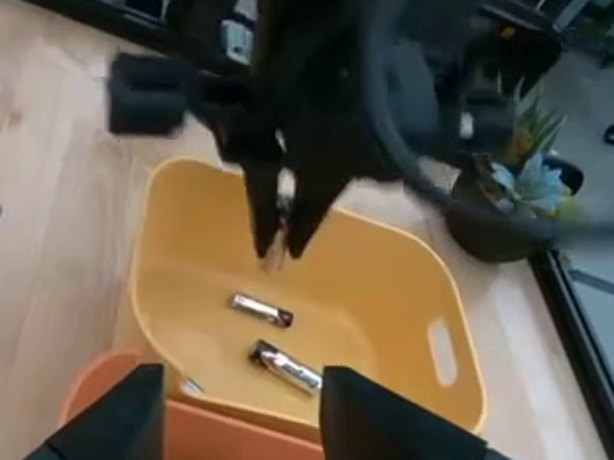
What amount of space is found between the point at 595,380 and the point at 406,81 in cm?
41.6

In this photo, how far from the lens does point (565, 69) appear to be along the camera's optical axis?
151.09 inches

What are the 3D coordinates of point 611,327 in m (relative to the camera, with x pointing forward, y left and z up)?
(2.344, -1.002, -0.336)

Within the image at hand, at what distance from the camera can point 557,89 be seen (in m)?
3.602

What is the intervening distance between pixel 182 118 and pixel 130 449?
208 mm

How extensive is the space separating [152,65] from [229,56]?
33.3 cm

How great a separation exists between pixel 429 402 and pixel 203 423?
14.6 centimetres

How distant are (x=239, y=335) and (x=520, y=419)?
0.227 metres

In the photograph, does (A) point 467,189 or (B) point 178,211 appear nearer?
(B) point 178,211

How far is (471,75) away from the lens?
30.1 cm

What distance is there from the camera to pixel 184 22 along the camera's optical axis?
1.820 feet

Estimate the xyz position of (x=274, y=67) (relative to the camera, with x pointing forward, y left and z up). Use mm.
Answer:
(249, 14, 61)

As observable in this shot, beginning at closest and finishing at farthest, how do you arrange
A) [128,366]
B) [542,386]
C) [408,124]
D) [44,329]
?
[408,124]
[128,366]
[44,329]
[542,386]

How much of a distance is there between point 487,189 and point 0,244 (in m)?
0.380

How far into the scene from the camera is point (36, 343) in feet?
1.048

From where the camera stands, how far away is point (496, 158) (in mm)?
553

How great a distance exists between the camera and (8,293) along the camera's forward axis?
329 millimetres

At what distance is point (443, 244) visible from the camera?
588 millimetres

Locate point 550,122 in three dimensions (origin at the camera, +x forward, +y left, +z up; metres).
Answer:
(0.569, -0.192, 0.085)

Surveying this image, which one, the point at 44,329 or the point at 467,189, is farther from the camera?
the point at 467,189

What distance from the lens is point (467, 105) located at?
29.0 centimetres

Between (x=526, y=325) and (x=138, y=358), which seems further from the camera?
(x=526, y=325)

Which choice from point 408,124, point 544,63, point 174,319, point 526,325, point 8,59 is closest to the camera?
point 408,124
